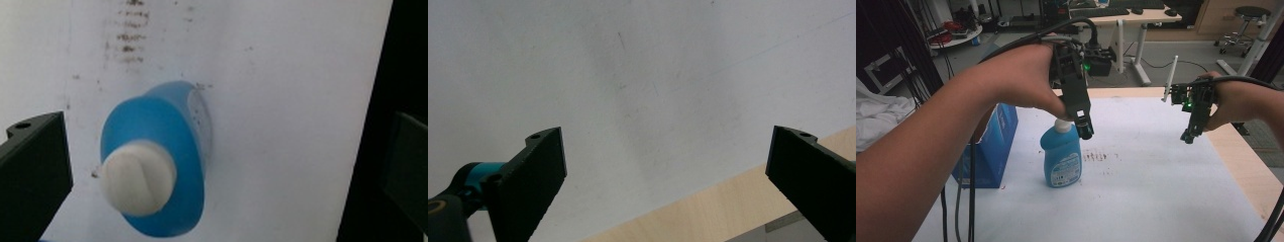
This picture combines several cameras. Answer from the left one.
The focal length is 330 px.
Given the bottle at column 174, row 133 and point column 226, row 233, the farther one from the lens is point column 226, row 233.
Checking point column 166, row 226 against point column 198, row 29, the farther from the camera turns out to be point column 198, row 29.
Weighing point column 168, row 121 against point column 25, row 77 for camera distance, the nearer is point column 168, row 121.
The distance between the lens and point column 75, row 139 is 0.341 m.
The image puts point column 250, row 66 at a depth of 0.327 m.
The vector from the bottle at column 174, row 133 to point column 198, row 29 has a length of 0.185 m.
